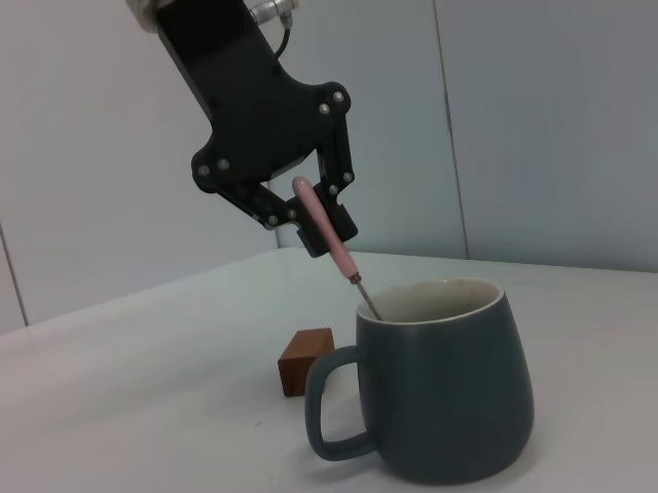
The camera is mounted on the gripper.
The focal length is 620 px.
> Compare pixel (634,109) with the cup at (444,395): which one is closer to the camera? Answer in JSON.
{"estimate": "cup at (444,395)"}
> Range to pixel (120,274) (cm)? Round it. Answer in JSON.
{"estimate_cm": 92}
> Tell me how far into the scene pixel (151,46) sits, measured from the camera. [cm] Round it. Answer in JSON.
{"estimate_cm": 92}
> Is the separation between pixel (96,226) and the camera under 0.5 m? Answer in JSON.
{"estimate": false}
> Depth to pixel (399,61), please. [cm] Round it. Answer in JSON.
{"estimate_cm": 79}
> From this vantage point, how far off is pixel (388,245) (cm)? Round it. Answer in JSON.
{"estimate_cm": 90}
